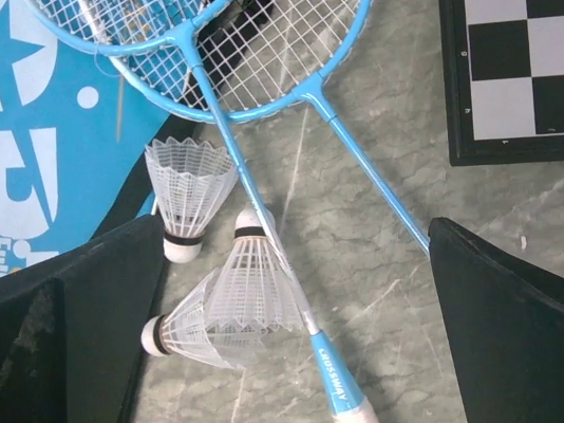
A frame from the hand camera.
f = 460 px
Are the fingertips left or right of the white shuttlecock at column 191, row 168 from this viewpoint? right
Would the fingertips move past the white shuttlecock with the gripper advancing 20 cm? yes
